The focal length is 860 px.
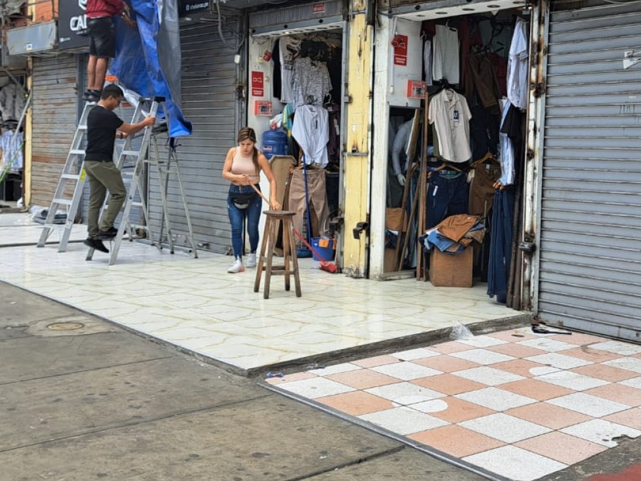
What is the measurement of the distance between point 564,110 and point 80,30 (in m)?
8.41

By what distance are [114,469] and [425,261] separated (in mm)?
6055

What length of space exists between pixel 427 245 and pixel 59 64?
30.7 ft

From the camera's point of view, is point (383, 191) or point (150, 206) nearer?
point (383, 191)

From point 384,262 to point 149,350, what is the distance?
12.6 ft

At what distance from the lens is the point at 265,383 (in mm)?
5857

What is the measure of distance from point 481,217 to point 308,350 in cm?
373

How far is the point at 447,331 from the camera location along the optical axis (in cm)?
732

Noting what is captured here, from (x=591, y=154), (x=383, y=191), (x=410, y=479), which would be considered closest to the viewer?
(x=410, y=479)

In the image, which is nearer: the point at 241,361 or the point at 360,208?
the point at 241,361

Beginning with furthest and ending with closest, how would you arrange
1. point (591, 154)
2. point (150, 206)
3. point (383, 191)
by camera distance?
point (150, 206)
point (383, 191)
point (591, 154)

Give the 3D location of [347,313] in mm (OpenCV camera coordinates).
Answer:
(252, 664, 7934)

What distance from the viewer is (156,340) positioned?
687cm

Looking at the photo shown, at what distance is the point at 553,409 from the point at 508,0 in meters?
4.46

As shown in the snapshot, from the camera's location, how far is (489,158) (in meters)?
9.90

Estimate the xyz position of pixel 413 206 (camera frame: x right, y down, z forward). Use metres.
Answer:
(1.07, -0.40, 9.87)

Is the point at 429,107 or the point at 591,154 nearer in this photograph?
the point at 591,154

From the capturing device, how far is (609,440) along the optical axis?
15.8ft

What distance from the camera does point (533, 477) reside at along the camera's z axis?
4275 mm

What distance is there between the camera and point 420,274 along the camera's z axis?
9.91 metres

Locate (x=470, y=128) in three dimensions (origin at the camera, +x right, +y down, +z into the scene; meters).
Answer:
(1.77, -1.31, 10.00)

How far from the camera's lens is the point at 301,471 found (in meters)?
4.32

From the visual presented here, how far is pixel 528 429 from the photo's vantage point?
498cm
